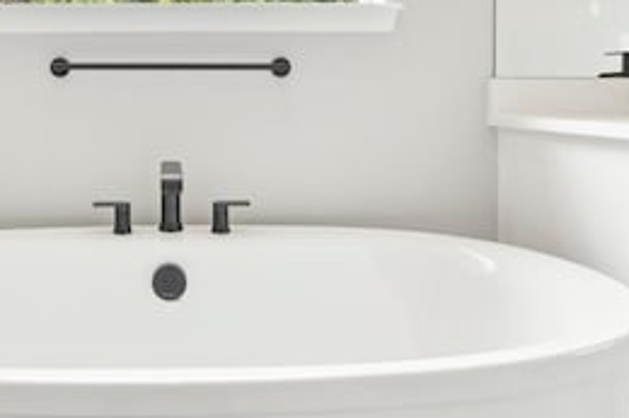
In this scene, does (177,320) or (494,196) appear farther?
(494,196)

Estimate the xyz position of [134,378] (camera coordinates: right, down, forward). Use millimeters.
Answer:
(-199, 185, 943)

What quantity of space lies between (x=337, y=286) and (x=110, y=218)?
0.56 m

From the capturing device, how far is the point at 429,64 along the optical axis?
2.11 meters

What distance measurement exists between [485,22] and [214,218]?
0.81m

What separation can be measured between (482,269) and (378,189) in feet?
1.31

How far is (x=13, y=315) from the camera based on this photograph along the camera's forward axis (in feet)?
5.79

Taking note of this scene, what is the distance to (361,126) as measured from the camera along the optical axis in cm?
210

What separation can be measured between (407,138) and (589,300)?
2.49ft

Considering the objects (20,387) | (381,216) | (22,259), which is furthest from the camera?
(381,216)

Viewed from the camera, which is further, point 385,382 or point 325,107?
point 325,107

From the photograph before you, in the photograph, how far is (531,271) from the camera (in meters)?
1.71

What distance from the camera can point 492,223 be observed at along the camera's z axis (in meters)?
2.19

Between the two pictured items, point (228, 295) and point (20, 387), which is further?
point (228, 295)

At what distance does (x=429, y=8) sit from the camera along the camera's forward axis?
2093 millimetres

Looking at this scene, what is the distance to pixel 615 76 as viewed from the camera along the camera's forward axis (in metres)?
2.18

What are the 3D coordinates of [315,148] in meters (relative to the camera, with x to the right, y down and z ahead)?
(0.00, -0.15, 2.09)

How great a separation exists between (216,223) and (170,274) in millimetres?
172

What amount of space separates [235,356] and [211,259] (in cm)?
21

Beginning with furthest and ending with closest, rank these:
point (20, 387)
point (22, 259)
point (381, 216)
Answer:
1. point (381, 216)
2. point (22, 259)
3. point (20, 387)

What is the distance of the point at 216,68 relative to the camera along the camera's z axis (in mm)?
1974

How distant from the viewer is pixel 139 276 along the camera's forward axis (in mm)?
1804

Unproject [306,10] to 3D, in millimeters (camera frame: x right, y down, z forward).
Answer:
(-22, -464, 1993)
